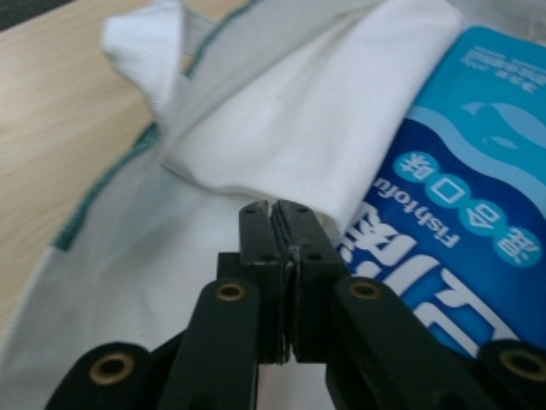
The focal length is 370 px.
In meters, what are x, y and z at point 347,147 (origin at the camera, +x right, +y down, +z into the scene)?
(0.028, -0.022, 0.145)

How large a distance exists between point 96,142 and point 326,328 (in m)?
0.22

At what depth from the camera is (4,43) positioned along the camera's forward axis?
0.889 ft

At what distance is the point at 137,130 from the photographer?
0.25 meters

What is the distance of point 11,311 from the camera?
7.35 inches

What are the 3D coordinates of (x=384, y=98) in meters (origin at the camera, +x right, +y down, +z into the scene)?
(0.047, -0.046, 0.163)

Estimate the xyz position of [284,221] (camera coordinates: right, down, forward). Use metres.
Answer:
(0.003, 0.004, 0.103)

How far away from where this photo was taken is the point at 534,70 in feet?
0.59

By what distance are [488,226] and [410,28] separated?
10.3cm

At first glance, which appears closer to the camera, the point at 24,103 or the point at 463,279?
the point at 463,279

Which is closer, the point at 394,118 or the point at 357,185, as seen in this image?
the point at 357,185

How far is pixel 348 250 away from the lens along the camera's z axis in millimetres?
143

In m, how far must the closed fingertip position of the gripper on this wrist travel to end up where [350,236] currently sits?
0.04

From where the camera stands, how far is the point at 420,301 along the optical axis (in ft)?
0.45

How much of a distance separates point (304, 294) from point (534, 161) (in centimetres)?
13.4

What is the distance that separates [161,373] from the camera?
59mm

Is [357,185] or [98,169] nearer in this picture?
[357,185]

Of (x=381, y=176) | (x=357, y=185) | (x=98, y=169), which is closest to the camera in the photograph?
(x=357, y=185)

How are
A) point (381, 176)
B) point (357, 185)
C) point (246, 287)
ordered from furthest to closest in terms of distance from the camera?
point (381, 176) → point (357, 185) → point (246, 287)

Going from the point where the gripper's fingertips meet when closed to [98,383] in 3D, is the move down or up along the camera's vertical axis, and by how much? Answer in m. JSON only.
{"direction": "down", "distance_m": 0.018}

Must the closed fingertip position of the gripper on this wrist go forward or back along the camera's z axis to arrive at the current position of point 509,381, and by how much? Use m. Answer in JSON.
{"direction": "back", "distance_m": 0.059}

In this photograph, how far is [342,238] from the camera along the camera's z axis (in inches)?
5.53

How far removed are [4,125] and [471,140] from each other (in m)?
0.28

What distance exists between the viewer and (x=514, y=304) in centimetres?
13.9

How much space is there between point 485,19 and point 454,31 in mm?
46

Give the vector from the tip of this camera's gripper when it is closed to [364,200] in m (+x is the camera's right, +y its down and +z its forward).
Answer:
(0.035, -0.009, 0.037)

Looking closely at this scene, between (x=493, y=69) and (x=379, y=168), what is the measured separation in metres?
0.08
